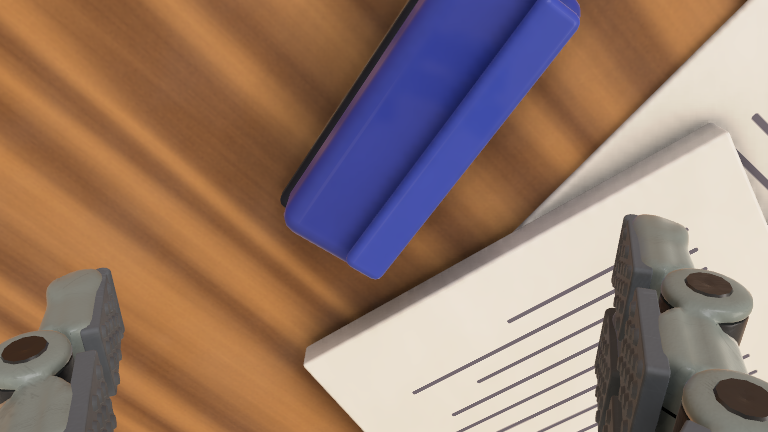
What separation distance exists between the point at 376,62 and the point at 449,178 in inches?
2.37

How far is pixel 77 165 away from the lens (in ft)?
0.911

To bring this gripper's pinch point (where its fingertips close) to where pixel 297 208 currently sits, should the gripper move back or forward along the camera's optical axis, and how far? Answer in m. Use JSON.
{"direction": "forward", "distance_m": 0.100}

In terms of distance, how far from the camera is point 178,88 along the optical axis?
0.262 m

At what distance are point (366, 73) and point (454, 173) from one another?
6.0 cm

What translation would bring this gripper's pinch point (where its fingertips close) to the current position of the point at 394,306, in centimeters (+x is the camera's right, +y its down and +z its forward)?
(1.0, 2.6, 15.6)

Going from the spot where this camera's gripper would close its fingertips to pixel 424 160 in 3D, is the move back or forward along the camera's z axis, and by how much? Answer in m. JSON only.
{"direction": "forward", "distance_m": 0.082}

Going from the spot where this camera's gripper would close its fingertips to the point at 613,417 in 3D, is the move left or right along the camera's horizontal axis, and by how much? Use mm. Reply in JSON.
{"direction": "right", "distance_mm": 49}

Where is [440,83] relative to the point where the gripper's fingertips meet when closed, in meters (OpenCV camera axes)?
(0.026, -0.069, 0.076)

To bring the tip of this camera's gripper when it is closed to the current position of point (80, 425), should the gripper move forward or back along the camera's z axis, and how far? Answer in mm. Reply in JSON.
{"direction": "back", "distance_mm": 49}

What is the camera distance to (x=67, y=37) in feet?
0.826

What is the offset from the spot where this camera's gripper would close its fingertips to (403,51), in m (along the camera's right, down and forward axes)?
(0.012, -0.080, 0.072)

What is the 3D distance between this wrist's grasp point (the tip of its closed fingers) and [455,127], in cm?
9.8

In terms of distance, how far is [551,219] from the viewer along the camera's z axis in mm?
280

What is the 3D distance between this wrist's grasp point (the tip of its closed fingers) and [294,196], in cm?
11.1

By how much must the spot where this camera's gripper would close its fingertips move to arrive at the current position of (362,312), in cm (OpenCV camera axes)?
(-0.7, 3.2, 17.2)

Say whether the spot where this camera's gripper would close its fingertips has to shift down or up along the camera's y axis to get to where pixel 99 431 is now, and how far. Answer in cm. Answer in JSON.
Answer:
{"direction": "down", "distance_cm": 1.7}

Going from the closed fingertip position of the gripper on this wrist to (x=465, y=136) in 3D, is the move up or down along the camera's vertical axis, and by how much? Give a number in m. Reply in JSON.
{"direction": "up", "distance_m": 0.050}

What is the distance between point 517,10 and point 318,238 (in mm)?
119

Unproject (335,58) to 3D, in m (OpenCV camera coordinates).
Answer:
(-0.021, -0.069, 0.257)
